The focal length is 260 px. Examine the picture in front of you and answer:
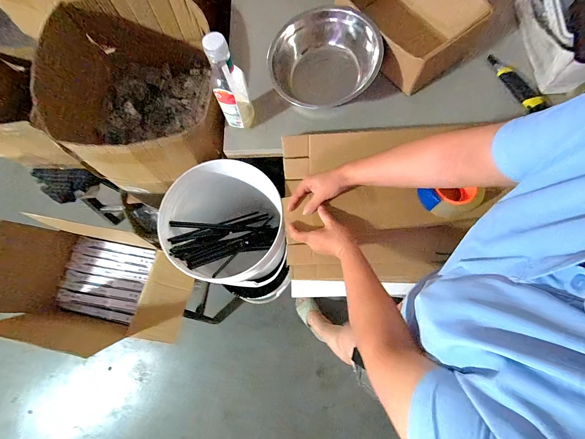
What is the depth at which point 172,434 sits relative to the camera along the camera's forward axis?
117.8cm

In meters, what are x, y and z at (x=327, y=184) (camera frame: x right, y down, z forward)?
(0.071, -0.071, 0.518)

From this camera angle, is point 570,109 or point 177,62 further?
point 177,62

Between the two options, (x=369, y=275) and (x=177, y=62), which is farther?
(x=177, y=62)

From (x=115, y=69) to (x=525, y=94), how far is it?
3.789 feet

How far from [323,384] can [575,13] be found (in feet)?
4.86

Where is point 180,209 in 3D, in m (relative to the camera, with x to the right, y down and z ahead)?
(-0.333, -0.028, 0.764)

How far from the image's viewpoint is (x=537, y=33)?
56.8 centimetres

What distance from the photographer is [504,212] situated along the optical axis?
11.23 inches

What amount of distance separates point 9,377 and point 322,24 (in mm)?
2077

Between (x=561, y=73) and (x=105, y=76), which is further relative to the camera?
(x=105, y=76)

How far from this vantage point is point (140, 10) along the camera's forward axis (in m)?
0.74

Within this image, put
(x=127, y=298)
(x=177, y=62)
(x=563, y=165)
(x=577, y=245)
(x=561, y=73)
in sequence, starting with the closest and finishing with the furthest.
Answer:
(x=577, y=245), (x=563, y=165), (x=561, y=73), (x=127, y=298), (x=177, y=62)

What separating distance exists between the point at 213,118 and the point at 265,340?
1.09 meters

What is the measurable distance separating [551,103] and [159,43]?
112.8 centimetres

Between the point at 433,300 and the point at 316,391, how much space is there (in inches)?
47.17

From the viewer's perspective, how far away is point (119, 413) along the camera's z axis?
1187 mm

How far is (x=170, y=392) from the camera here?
4.013ft

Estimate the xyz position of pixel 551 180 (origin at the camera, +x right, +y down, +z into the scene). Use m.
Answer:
(0.255, -0.038, 0.251)

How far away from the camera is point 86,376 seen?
1233 mm

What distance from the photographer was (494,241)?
276 millimetres

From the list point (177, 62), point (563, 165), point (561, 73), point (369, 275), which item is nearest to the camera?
point (563, 165)

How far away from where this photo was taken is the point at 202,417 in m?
1.20
